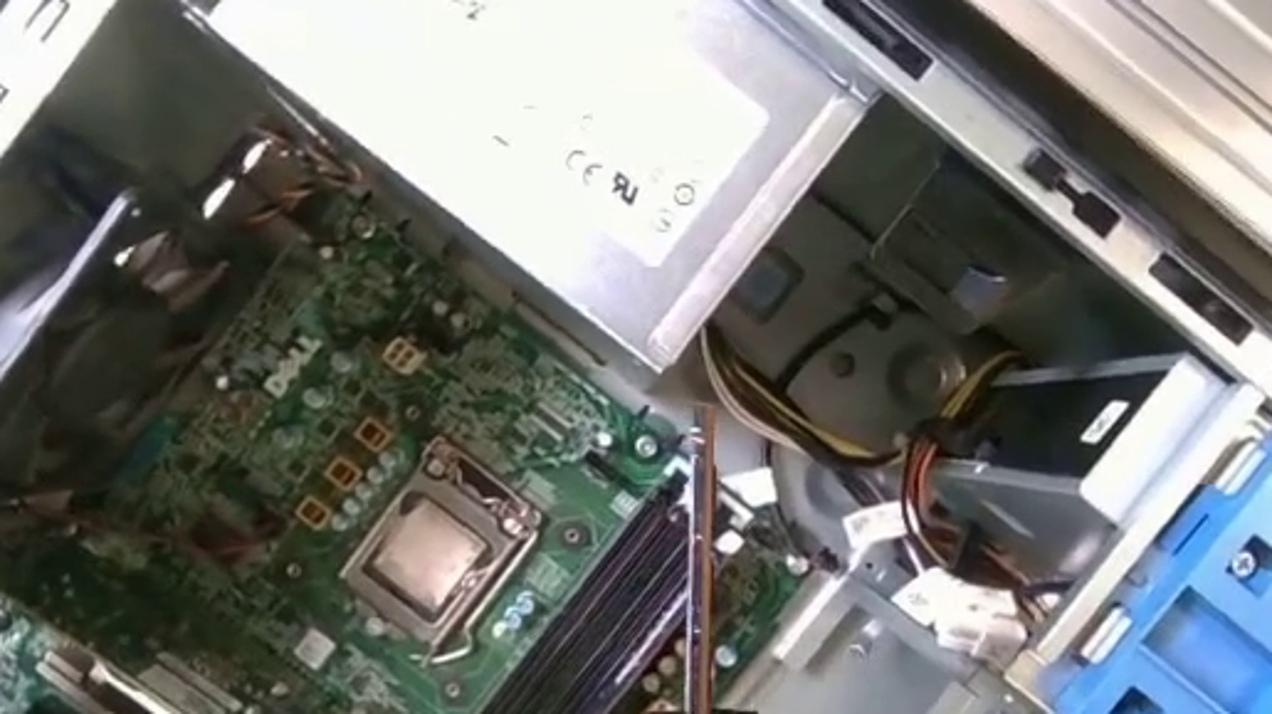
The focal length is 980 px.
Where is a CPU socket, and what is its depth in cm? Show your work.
Location: (455, 532)
Endpoints: (389, 622), (494, 478)
Size in the image = sqrt((494 - 389)**2 + (622 - 478)**2) = 178 px
Real size ~ 6.7 cm
Depth = focal length * real size / size in the image = 980 * 6.7 / 178 = 36.9 cm
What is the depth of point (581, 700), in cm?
36.5
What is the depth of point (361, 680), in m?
0.373
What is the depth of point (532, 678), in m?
0.366
